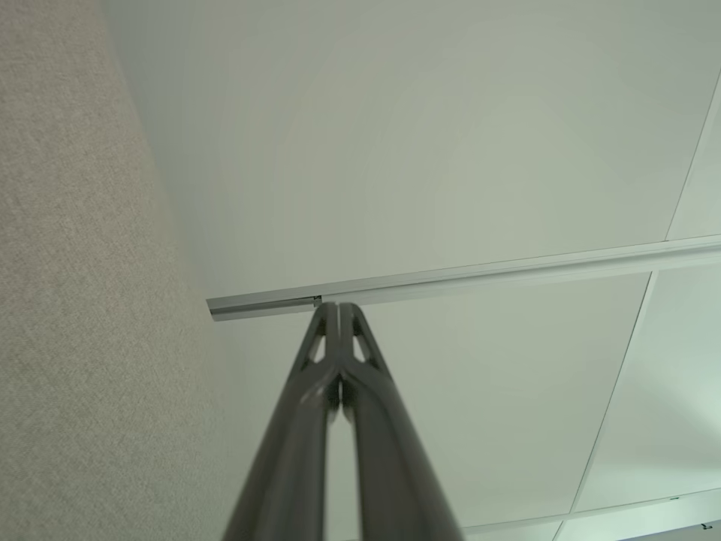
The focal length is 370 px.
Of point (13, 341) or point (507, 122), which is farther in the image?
point (507, 122)

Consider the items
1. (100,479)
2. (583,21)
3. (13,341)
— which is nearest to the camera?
(13,341)

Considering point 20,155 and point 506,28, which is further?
point 506,28

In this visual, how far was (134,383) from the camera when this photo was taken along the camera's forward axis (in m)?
0.25

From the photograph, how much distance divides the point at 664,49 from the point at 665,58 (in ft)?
0.03

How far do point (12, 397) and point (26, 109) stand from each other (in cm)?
14.7

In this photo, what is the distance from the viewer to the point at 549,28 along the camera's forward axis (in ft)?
1.44

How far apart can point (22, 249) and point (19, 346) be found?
4.7 cm

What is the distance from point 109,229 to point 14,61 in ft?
0.35

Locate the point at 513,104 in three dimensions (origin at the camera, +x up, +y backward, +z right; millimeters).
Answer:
(217, -486, 200)

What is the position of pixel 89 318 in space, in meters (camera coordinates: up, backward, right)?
(-0.030, -0.216, -0.163)

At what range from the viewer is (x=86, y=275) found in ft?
0.71

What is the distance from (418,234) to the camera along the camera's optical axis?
568mm

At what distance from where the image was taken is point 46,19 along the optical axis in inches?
8.04

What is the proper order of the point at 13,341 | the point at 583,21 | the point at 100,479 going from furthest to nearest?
1. the point at 583,21
2. the point at 100,479
3. the point at 13,341

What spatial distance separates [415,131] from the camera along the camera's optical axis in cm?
50.1

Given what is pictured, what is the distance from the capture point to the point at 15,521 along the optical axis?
152mm

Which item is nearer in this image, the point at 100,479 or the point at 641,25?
the point at 100,479

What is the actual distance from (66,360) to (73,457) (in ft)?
0.17

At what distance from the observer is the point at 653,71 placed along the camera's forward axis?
46.7cm

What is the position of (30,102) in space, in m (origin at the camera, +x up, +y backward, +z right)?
(0.091, -0.186, -0.179)

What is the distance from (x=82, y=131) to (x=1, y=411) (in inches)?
6.73

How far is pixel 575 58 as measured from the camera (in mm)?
456
